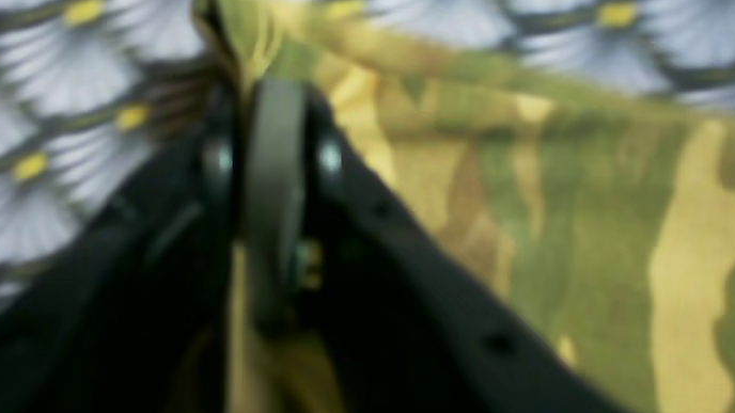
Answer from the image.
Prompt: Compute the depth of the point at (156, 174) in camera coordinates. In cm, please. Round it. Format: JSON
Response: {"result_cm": 9}

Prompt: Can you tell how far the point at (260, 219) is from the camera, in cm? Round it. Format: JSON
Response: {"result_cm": 10}

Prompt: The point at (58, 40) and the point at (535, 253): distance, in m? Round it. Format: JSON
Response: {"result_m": 0.12}

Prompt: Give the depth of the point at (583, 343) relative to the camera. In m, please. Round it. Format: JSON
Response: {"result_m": 0.15}

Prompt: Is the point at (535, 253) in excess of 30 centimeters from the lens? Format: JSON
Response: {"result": false}

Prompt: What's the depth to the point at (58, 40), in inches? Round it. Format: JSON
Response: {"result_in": 5}

